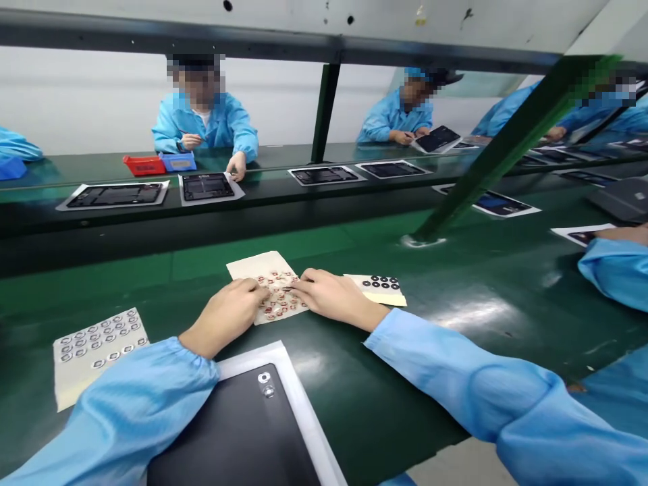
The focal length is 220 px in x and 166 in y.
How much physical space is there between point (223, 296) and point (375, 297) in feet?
0.907

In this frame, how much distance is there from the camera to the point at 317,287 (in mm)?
338

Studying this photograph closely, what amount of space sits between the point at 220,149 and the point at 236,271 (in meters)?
1.070

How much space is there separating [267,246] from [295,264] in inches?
3.92

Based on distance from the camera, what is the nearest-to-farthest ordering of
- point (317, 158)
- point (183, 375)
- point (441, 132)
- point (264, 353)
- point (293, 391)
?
point (183, 375)
point (293, 391)
point (264, 353)
point (317, 158)
point (441, 132)

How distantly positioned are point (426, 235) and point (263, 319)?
468 mm

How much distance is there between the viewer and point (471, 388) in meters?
0.265

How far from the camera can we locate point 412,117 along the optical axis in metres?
1.416

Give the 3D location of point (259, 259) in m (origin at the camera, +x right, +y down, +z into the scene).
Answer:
(-0.146, 0.051, 0.464)

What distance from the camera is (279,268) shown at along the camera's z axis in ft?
1.467

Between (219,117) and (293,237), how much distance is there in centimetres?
92.8

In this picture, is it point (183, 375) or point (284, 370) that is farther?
point (284, 370)

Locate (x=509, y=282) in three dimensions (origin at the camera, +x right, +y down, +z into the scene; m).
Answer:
(0.392, 0.114, 0.530)

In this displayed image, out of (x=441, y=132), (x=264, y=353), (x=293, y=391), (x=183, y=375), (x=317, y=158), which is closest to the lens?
(x=183, y=375)

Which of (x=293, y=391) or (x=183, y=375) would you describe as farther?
(x=293, y=391)

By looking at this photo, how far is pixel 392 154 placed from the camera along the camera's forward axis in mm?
1451

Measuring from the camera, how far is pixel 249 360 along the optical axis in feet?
0.949

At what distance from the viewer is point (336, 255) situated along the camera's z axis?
1.669 feet

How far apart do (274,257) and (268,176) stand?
2.565 ft

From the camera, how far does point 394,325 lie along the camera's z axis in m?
0.308

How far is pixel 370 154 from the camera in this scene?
133.7 centimetres

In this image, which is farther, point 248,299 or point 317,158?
point 317,158

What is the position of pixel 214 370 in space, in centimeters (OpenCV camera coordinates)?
(-12.7, 19.6, 22.9)
